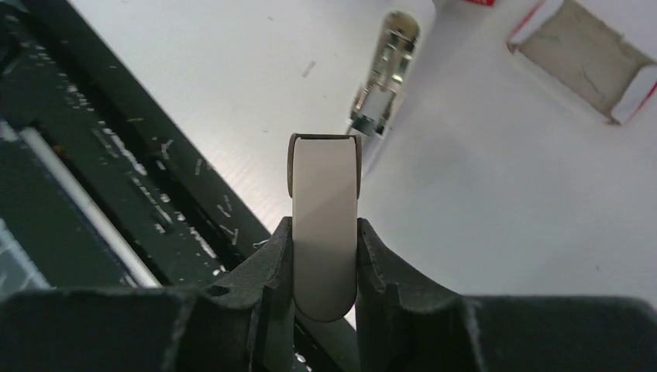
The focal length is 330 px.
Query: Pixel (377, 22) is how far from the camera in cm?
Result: 21.3
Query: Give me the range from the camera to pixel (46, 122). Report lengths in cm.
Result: 25.3
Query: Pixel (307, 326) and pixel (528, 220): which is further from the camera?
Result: pixel (307, 326)
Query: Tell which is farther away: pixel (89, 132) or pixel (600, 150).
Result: pixel (89, 132)
